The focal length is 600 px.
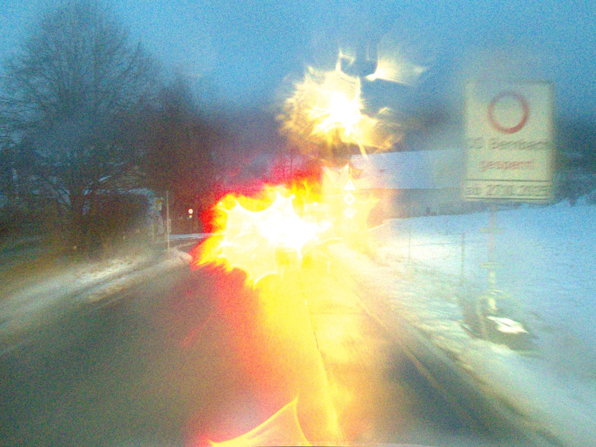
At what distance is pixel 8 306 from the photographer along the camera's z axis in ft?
42.6

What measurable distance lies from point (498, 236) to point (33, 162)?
70.8ft

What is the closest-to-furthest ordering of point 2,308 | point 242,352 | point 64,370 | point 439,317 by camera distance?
1. point 64,370
2. point 242,352
3. point 439,317
4. point 2,308

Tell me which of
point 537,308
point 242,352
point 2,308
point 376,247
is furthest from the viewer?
point 376,247

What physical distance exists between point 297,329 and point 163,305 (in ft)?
12.6

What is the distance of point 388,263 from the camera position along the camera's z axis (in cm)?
1915

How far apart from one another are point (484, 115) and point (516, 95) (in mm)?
508

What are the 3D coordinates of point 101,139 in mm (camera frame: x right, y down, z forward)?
(-8592, -3496, 26310)

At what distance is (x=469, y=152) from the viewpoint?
8.24 m

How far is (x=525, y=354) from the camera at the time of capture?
7.43 m

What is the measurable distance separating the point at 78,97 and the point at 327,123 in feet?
34.6

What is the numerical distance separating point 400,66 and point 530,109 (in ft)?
6.17

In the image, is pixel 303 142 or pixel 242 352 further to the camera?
pixel 303 142

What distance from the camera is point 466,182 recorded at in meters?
8.23

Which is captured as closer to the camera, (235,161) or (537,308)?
(537,308)

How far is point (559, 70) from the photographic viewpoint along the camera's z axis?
818 centimetres

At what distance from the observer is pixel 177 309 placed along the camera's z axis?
10698 mm

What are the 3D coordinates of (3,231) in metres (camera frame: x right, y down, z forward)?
(-7.21, 0.20, 14.73)

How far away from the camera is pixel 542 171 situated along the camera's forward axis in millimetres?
7695

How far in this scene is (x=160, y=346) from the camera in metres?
7.55

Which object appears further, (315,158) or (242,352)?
(315,158)

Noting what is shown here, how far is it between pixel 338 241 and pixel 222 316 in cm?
1758

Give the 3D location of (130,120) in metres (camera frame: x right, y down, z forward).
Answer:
(-8.33, -4.86, 29.85)
